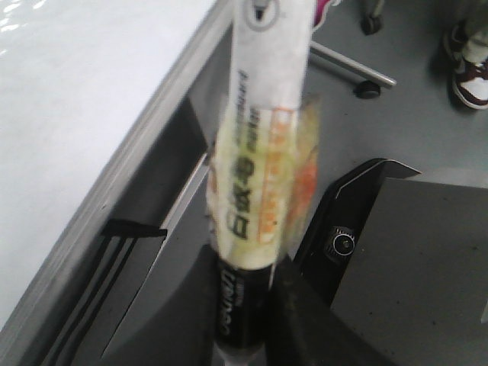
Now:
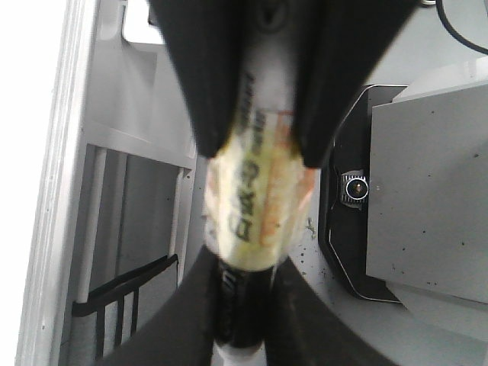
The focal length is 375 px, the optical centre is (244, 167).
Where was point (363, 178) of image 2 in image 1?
[352, 237]
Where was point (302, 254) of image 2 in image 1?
hidden
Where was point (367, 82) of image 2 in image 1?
[384, 156]
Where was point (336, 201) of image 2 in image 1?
[318, 249]
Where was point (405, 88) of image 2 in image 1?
[418, 173]
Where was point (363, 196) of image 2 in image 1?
[346, 253]
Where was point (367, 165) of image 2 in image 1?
[360, 228]
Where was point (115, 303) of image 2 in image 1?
[117, 239]
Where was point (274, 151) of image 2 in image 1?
moved
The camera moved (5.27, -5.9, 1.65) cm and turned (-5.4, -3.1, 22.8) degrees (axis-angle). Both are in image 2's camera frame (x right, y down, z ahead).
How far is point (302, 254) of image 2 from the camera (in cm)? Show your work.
Match in image 1: hidden, so can't triangulate
Depth ~ 100.6 cm
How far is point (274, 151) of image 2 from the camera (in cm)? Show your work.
Match in image 1: it moved, so can't triangulate
Depth ~ 7.5 cm
